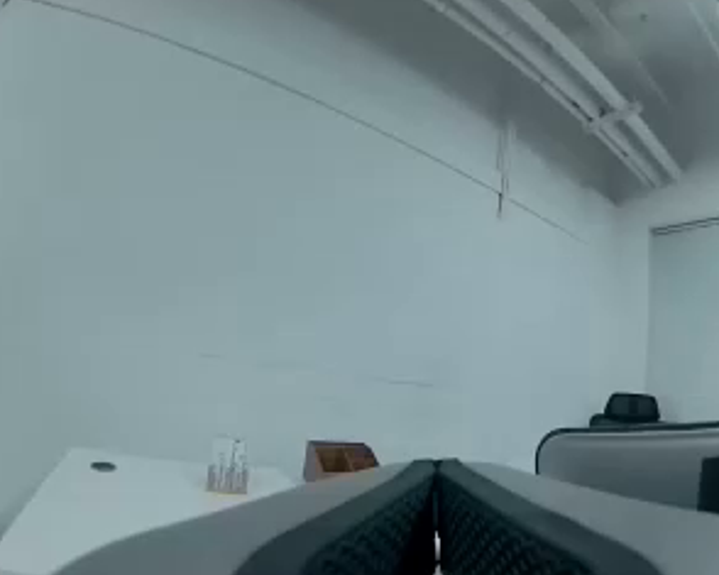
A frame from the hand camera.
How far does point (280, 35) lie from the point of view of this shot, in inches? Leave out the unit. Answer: 57.3
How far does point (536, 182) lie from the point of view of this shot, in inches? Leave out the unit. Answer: 82.2
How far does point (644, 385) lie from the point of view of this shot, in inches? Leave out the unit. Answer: 79.5
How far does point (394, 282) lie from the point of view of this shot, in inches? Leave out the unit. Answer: 62.6
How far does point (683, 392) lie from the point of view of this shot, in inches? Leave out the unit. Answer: 69.7
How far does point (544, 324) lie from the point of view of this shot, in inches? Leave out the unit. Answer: 77.8
